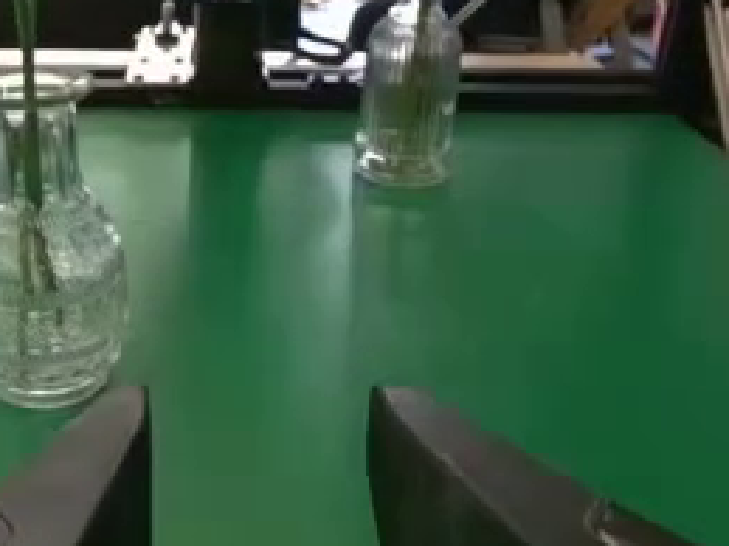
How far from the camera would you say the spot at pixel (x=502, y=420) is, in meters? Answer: I'd say 0.393 m.
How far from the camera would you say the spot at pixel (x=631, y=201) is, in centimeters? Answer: I'd say 61.9 cm.
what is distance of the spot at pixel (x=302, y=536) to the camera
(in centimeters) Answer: I'd estimate 31.7 cm.
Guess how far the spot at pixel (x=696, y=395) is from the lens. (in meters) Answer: Roughly 0.424 m from the viewpoint.
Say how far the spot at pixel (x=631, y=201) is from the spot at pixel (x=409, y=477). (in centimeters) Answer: Estimated: 55.4 cm.
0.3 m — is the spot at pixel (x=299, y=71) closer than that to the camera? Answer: no
